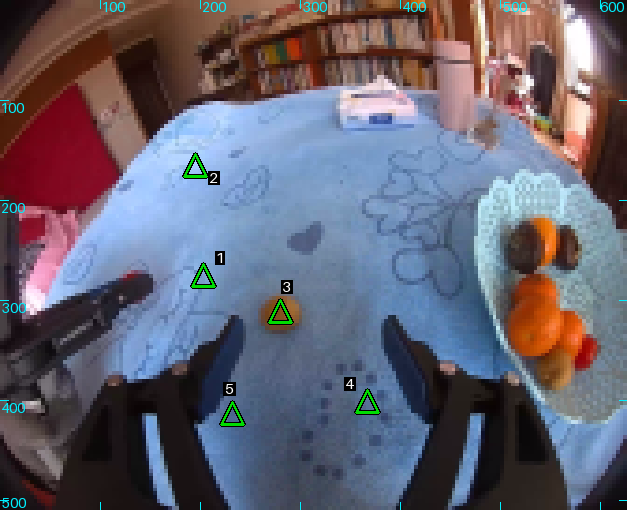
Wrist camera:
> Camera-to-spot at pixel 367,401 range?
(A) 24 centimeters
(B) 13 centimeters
B
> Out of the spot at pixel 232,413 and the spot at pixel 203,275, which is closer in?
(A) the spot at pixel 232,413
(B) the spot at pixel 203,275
A
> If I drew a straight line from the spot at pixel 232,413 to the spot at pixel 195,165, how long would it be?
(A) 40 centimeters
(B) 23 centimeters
A
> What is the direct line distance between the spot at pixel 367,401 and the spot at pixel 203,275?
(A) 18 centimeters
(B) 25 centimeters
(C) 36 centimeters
A
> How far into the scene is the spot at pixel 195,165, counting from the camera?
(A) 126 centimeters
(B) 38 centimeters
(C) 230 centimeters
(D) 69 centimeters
B
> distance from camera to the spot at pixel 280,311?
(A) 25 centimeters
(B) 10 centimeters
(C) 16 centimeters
C
